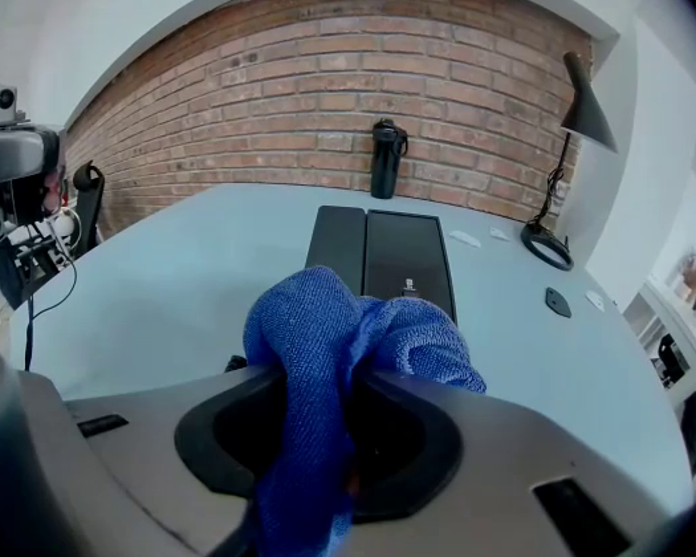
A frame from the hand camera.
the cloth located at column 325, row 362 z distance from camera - 91 mm.
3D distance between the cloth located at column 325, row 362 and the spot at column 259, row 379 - 31 mm.
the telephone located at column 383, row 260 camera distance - 162 mm.
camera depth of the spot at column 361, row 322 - 108 mm.
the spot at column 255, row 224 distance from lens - 379 mm.
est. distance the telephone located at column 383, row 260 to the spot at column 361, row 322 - 70 mm.
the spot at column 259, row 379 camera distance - 78 mm.
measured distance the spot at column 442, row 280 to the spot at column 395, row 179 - 463 mm.
